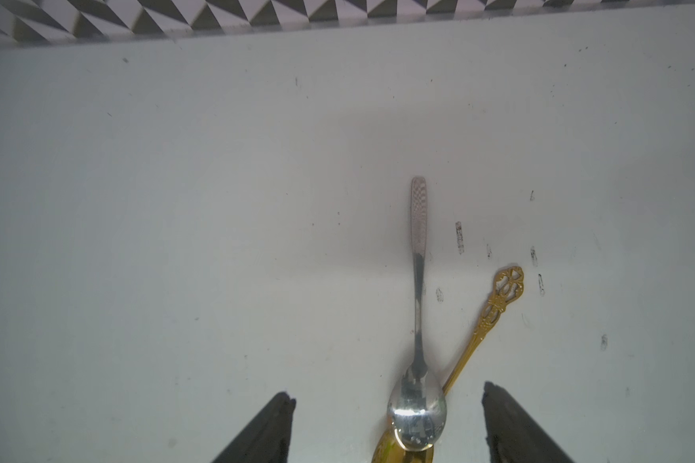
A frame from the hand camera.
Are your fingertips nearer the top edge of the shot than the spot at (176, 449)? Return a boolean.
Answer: True
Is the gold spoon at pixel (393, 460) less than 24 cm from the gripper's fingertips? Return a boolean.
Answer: True
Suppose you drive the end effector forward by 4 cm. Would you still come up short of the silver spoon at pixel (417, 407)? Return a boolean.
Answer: True
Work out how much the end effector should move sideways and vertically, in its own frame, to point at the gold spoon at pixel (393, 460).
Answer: 1.3 cm right, then 10.4 cm down
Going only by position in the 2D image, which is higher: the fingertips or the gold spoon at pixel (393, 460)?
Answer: The fingertips
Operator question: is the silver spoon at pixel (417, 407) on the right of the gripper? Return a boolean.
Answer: True
